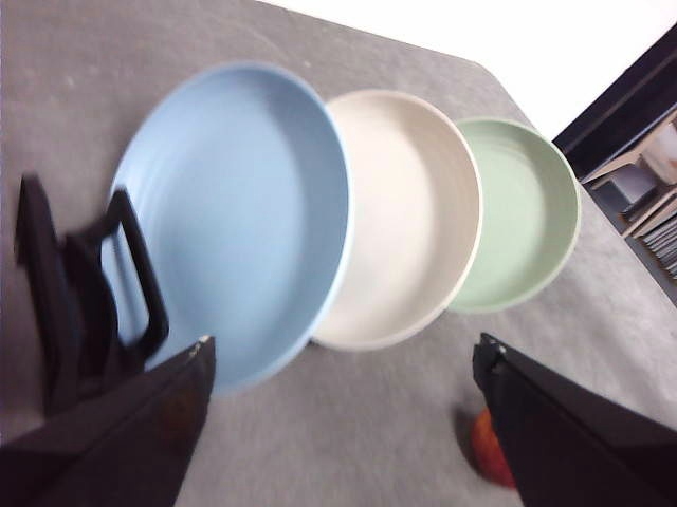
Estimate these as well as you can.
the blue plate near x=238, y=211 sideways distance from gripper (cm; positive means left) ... +7.2
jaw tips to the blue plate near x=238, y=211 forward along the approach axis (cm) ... 19.6
